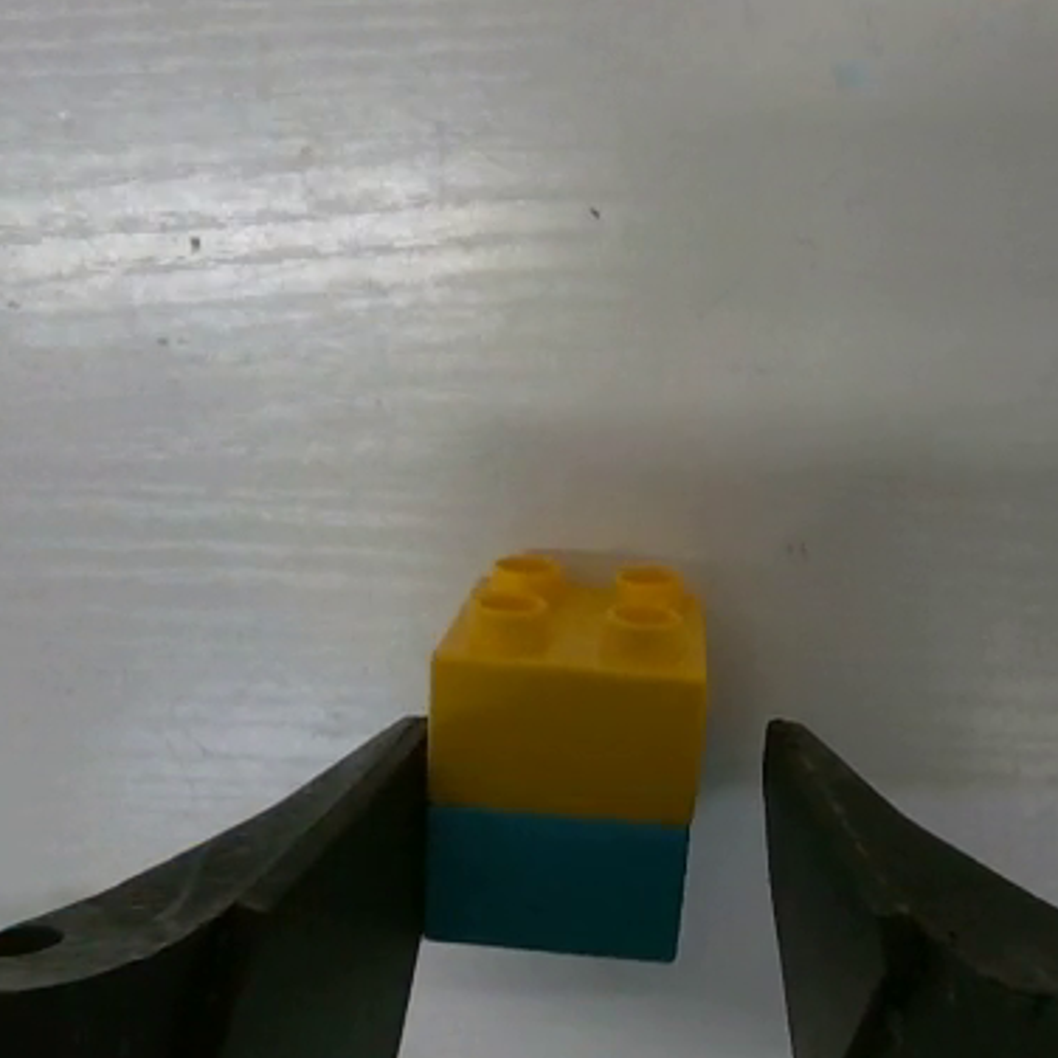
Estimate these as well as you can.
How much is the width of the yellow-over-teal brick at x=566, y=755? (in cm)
3.1 centimeters.
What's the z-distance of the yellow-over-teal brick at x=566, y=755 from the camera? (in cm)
12.6 centimeters.
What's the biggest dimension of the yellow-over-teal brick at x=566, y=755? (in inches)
2.0 inches.
